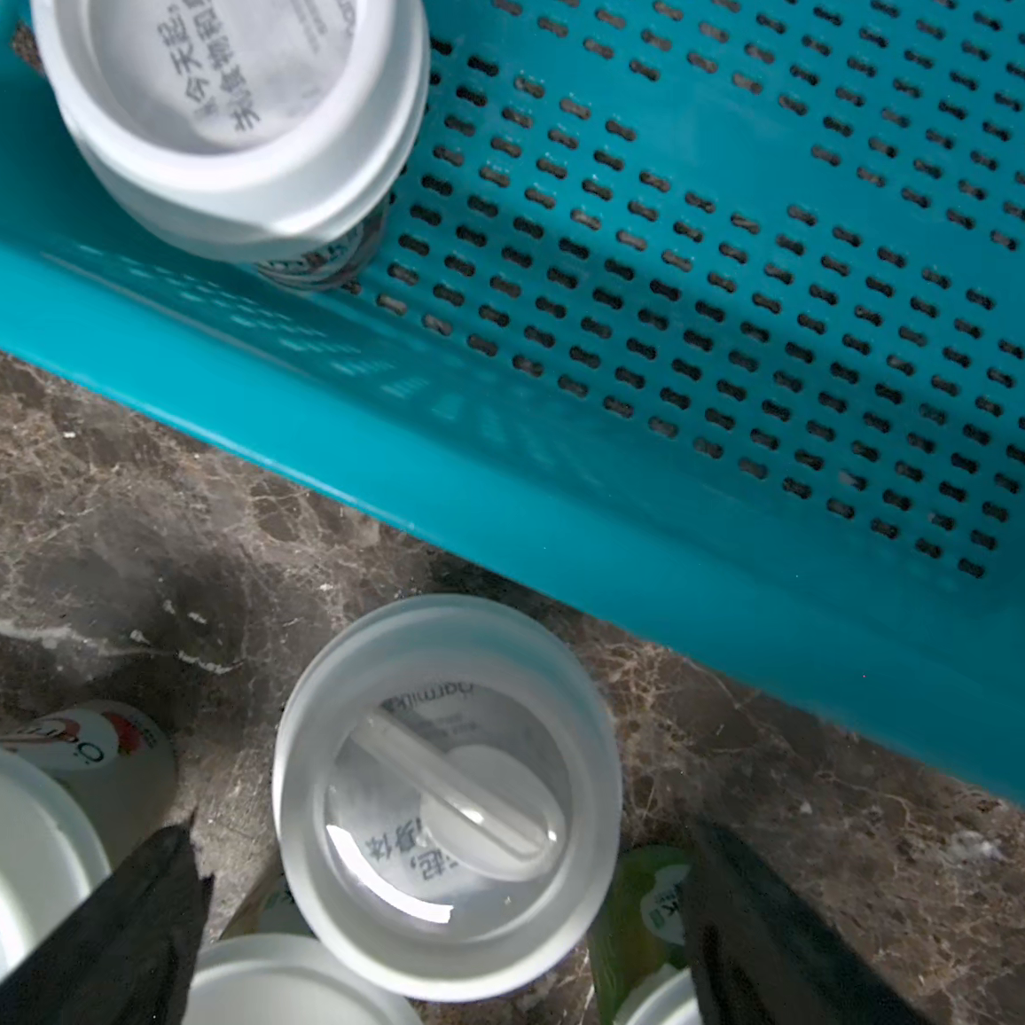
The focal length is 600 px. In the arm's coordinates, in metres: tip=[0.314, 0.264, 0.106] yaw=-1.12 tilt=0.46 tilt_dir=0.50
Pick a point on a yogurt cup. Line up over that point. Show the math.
Yogurt cup: at (238, 81)
Where the gripper would land: (440, 778)
Gap right in the picture ≈ -0.040 m
Gap up in the picture ≈ 0.127 m
Picture right, in the arm's axes = (cos(yaw), sin(yaw)) = (cos(-1.12), sin(-1.12)) = (0.436, -0.900)
Picture up, in the arm's axes = (-sin(yaw), cos(yaw)) = (0.900, 0.436)
Move = gap right × picture right + gap up × picture up = -0.040 × (0.436, -0.900) + 0.127 × (0.900, 0.436) = (0.097, 0.091) m
Goal = tip + move = (0.314, 0.264) + (0.097, 0.091) = (0.411, 0.355) m
Length of the move = √(0.097² + 0.091²) = 0.133 m
Already lined up (within 0.02 m)? 0.133 ≥ 0.02, so no
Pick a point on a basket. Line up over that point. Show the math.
Basket: at (806, 347)
Where the gripper would land: (440, 778)
Gap right in the picture ≈ 0.111 m
Gap up in the picture ≈ 0.098 m
Picture right, in the arm's axes = (cos(yaw), sin(yaw)) = (cos(-1.12), sin(-1.12)) = (0.436, -0.900)
Picture up, in the arm's axes = (-sin(yaw), cos(yaw)) = (0.900, 0.436)
Move = gap right × picture right + gap up × picture up = 0.111 × (0.436, -0.900) + 0.098 × (0.900, 0.436) = (0.137, -0.057) m
Goal = tip + move = (0.314, 0.264) + (0.137, -0.057) = (0.451, 0.207) m
Length of the move = √(0.137² + (-0.057)²) = 0.148 m
Already lined up (within 0.02 m)? 0.148 ≥ 0.02, so no
